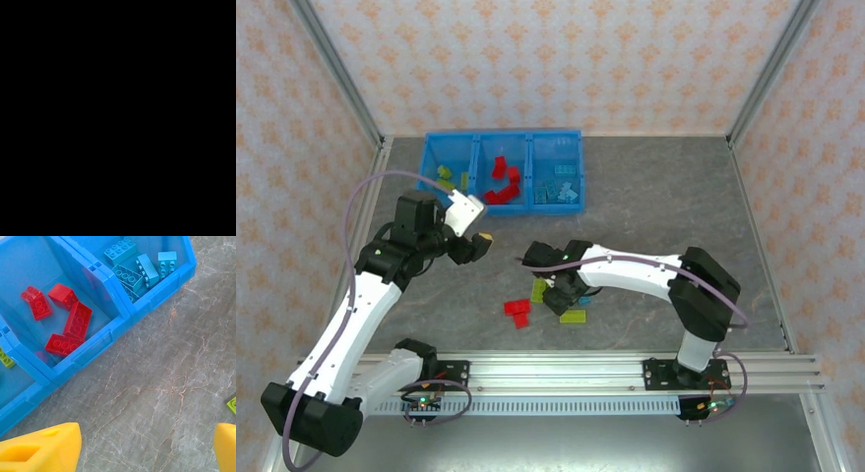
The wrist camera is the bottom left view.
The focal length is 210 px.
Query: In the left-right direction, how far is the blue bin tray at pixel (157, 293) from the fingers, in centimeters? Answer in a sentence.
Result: The arm's lateral step to align the jaws with the blue bin tray at pixel (157, 293) is 1.7 cm right.
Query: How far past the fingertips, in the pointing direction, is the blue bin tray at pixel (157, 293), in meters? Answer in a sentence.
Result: The remaining forward travel before the fingers are even with the blue bin tray at pixel (157, 293) is 0.284 m.
